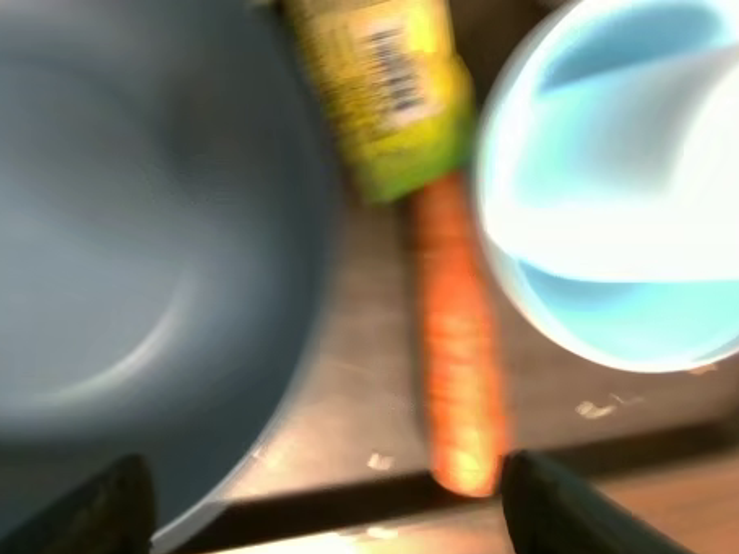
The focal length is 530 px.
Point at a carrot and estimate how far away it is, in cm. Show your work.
Pixel: (458, 325)
Edge pixels: (445, 177), (474, 495)
Size in the image = √((474 - 445)² + (495 - 177)²) = 319 px
Actual size ≈ 11.3 cm
Distance from the camera = focal length × actual size / size in the image = 530 × 11.3 / 319 = 18.8 cm
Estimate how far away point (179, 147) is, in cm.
17.9
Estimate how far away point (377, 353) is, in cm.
20.5
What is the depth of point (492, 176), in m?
0.157
